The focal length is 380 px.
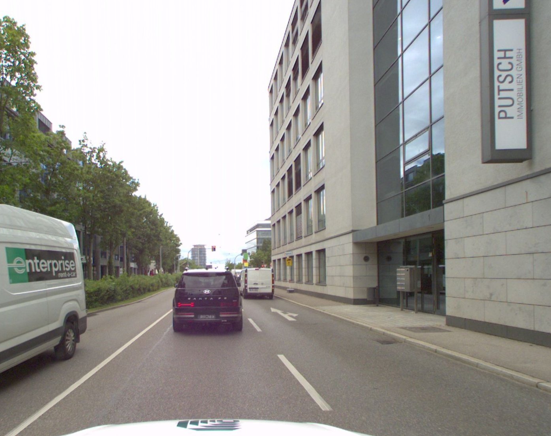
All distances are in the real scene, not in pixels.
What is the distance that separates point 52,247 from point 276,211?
3167 centimetres

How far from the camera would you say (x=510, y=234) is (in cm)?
918

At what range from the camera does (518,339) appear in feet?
28.4

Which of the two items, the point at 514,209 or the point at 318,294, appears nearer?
the point at 514,209

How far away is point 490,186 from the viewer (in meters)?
9.88

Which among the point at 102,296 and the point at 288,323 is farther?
the point at 102,296

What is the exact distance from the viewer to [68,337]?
261 inches

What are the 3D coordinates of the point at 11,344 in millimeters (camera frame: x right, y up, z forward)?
(-3644, -1685, 4555)

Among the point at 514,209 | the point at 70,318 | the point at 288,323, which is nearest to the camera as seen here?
the point at 70,318

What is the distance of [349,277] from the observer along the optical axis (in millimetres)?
18387

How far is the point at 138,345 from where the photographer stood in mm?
7757

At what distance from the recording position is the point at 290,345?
817cm

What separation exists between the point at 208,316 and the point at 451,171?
24.3 ft

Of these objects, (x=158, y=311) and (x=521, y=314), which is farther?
(x=158, y=311)

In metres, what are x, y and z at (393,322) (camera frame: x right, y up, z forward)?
(3.28, -2.99, 11.48)

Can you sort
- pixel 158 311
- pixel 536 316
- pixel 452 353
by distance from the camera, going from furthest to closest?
pixel 158 311 → pixel 536 316 → pixel 452 353

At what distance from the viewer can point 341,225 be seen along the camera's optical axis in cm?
1958

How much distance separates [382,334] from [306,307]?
784 cm

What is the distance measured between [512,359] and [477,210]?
4170 mm

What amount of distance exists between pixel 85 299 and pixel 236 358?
3635mm

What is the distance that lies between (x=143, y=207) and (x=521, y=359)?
47642 mm

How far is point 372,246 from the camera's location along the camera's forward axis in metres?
18.2

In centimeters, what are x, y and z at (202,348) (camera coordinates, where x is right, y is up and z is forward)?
(-154, -269, 768)
